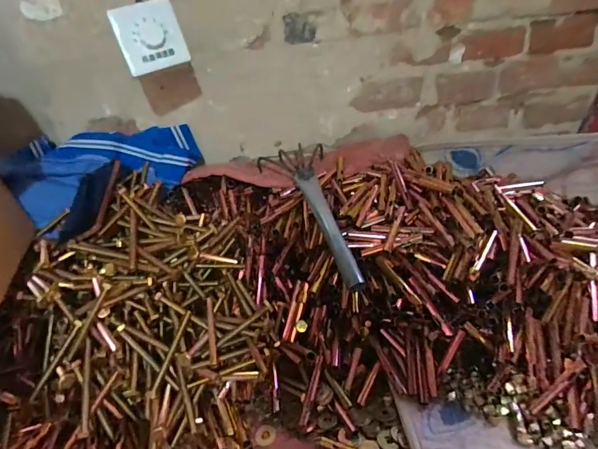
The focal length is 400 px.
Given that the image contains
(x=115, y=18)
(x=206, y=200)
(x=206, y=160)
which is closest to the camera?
(x=115, y=18)

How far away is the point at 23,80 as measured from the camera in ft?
2.10

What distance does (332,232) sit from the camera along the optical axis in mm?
537

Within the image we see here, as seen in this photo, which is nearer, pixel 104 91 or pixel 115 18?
pixel 115 18

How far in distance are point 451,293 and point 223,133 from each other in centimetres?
46.0

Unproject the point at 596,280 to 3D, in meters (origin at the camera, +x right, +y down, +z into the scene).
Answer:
(0.359, 0.068, 0.495)

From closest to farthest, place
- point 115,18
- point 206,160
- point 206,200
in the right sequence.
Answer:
1. point 115,18
2. point 206,200
3. point 206,160

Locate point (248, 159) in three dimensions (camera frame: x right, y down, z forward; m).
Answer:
(-0.094, -0.120, 0.731)

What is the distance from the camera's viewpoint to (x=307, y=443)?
1.481 feet

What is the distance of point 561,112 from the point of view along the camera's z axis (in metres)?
0.75

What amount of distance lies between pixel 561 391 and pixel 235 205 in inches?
19.08

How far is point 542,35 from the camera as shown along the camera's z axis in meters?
0.70

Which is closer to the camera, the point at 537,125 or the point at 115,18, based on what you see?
the point at 115,18

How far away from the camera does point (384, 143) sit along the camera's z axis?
71.2 cm

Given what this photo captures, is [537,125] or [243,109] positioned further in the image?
[537,125]

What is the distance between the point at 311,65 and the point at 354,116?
11.8cm

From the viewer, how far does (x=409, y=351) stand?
51.5 centimetres

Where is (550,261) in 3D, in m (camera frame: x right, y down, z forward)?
(0.297, 0.044, 0.483)

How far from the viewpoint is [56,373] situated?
462 mm

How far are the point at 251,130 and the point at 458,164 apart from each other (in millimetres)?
377

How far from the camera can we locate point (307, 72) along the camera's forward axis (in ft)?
2.21

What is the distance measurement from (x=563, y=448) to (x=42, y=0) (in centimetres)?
88.6

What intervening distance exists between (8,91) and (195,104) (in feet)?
1.01
